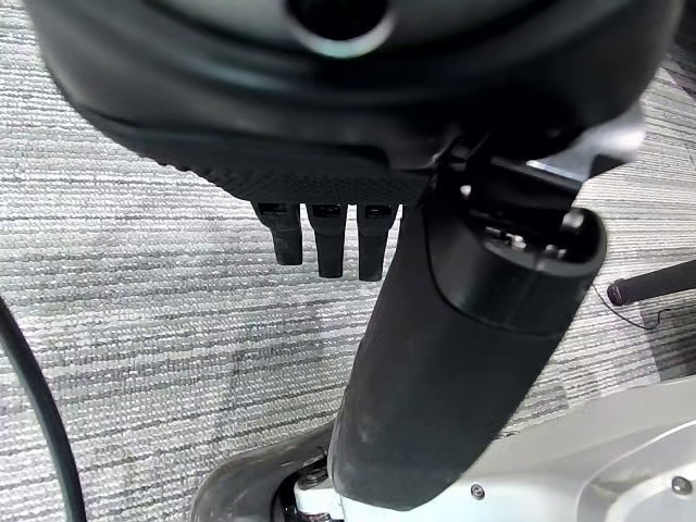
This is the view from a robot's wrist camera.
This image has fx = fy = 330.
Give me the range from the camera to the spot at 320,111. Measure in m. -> The spot at 320,111 sits about 0.048m away.
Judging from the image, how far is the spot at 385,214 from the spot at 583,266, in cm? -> About 7.8cm, straight-line.
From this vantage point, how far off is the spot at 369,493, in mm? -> Close to 96mm.
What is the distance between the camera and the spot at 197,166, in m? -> Somewhere near 0.065m.
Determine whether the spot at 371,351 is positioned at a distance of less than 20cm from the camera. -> Yes
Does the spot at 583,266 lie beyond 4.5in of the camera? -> No
